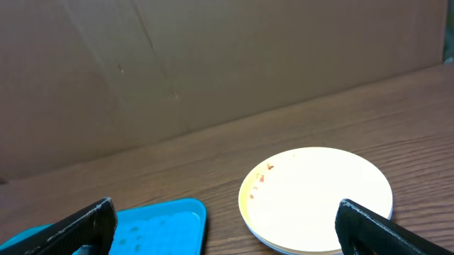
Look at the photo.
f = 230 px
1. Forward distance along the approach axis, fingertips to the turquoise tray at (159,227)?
About 18.7 cm along the axis.
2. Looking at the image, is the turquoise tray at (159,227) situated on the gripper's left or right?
Left, judging by the image.
